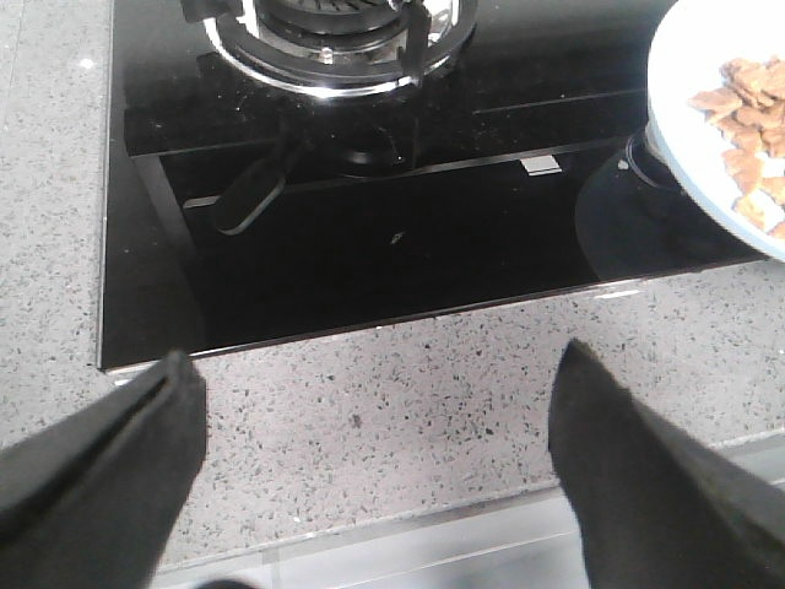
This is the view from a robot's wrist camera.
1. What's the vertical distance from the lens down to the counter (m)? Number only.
0.261
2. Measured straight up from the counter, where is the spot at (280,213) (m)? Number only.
0.000
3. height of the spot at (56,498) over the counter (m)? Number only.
0.191
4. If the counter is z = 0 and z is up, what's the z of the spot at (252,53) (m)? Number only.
0.018
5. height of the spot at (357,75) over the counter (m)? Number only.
0.018
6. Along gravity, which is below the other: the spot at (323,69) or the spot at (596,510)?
spot at (323,69)
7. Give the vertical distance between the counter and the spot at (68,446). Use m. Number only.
0.187
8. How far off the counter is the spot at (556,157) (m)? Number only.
0.000
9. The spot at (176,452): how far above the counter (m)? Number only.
0.165
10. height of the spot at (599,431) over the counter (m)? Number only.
0.168
